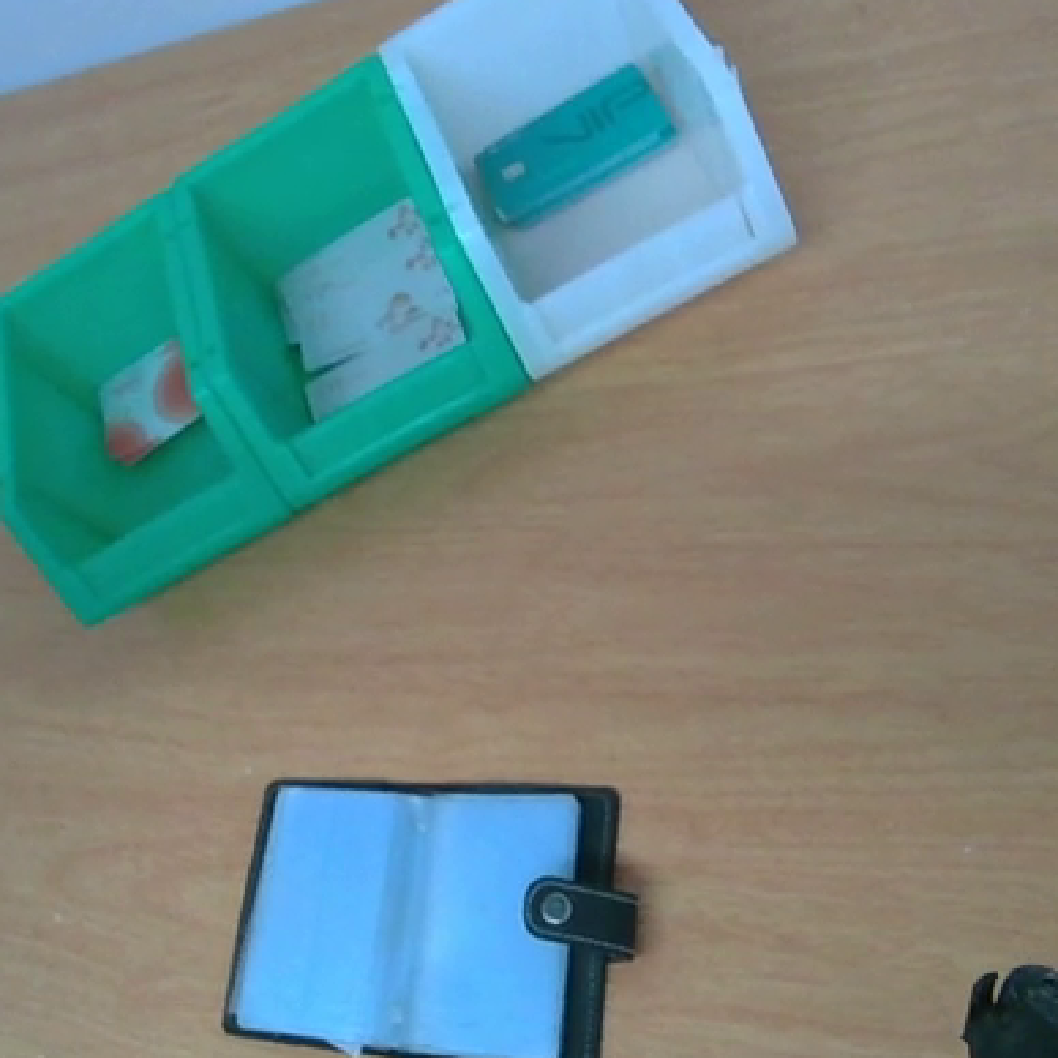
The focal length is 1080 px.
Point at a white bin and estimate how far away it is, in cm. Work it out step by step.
Position in the image: (721, 230)
Edges: (450, 212), (731, 72)
Span in pixels = sqrt((731 - 450)**2 + (212 - 72)**2) = 314 px
Actual span ~ 11.9 cm
Depth = focal length * actual span / span in pixels = 1080 * 11.9 / 314 = 40.9 cm
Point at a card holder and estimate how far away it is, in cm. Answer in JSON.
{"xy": [429, 923], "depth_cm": 40.4}
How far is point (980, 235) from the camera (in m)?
0.424
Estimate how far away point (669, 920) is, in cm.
37.7
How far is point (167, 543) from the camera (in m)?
0.493
